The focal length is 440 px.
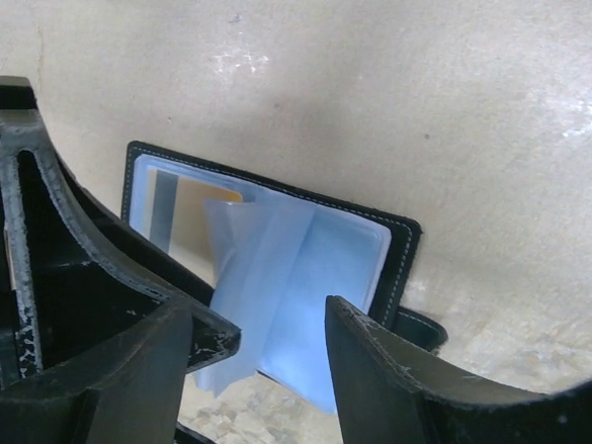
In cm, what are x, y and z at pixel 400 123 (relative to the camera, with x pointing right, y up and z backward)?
(4.3, 4.1, -18.8)

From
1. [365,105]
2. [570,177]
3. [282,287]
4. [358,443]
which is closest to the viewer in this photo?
[358,443]

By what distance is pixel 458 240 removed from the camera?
0.621 feet

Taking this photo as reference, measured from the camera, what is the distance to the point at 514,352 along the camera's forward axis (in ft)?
0.626

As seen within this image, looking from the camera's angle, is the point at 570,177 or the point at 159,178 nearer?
the point at 570,177

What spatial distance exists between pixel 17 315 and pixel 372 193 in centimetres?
14.4

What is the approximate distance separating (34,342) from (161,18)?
17.1 cm

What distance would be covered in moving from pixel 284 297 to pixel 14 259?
0.133 m

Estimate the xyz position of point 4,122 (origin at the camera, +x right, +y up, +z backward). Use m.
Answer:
(-0.064, 0.022, -0.092)

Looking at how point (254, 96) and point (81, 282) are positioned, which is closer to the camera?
point (81, 282)

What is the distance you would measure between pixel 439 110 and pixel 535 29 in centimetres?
4.1

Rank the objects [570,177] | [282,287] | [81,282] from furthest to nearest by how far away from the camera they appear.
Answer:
[282,287] > [570,177] > [81,282]

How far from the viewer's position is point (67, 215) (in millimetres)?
108

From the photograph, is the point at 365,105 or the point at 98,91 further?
the point at 98,91

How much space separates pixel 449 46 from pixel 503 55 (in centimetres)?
1.9

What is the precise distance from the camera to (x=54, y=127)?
25.9 centimetres

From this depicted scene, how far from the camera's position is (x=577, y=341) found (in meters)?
0.181

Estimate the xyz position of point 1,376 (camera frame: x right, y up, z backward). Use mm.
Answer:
(-80, -42, -111)

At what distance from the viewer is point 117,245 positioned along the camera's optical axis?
16.0 centimetres

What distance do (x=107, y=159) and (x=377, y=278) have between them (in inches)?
6.56

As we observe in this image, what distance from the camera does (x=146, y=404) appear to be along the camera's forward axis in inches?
3.38

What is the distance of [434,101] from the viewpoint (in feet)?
0.596

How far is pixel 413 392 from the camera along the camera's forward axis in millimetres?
68
